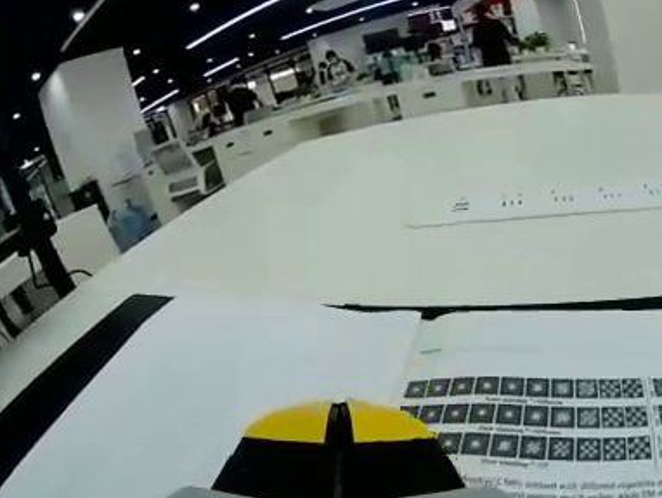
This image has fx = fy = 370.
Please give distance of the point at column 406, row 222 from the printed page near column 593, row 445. 22.5 cm
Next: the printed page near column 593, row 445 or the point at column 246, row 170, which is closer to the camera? the printed page near column 593, row 445
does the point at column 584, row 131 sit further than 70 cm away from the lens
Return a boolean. false
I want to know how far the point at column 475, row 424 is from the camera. 10.1 cm
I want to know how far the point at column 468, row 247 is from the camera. 22.2 cm
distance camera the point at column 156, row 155 302.1 cm
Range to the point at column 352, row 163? 53.4 cm
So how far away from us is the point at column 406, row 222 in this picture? 28.6 cm
